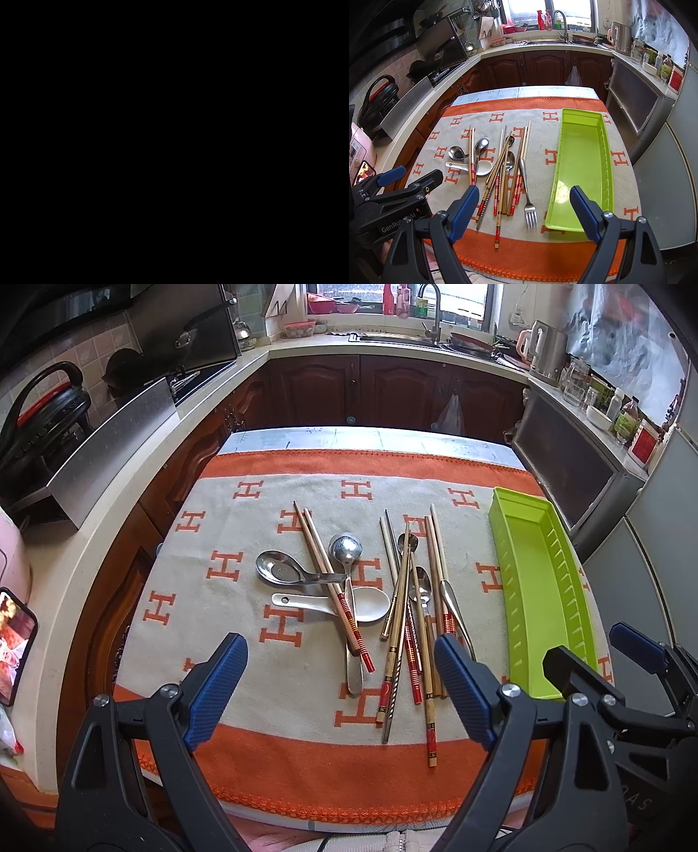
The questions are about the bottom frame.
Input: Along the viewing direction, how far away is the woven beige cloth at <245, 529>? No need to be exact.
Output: The camera is 14 inches from the woven beige cloth at <245, 529>.
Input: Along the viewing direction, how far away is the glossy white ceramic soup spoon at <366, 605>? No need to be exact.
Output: The camera is 11 inches from the glossy white ceramic soup spoon at <366, 605>.
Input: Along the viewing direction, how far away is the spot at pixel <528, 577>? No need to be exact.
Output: The camera is 12 inches from the spot at pixel <528, 577>.
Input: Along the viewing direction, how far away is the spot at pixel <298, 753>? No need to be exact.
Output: The camera is 8 inches from the spot at pixel <298, 753>.
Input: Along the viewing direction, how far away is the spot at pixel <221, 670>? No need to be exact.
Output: The camera is 4 inches from the spot at pixel <221, 670>.
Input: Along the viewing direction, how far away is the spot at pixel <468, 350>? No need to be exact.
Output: The camera is 33 inches from the spot at pixel <468, 350>.
